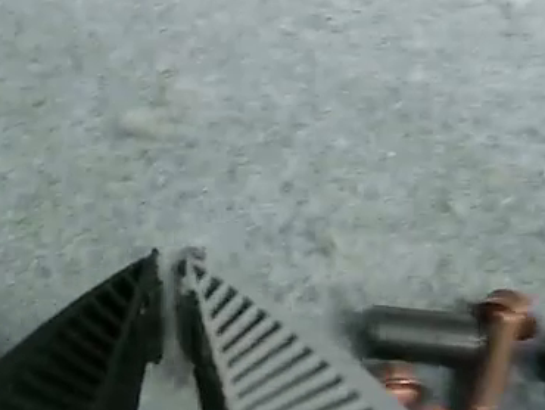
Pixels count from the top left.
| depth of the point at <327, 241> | 10.9 inches |
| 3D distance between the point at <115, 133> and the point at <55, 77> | 2.5 inches |
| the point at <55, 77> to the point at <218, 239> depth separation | 3.0 inches |
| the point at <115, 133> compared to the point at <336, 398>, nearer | the point at <336, 398> |
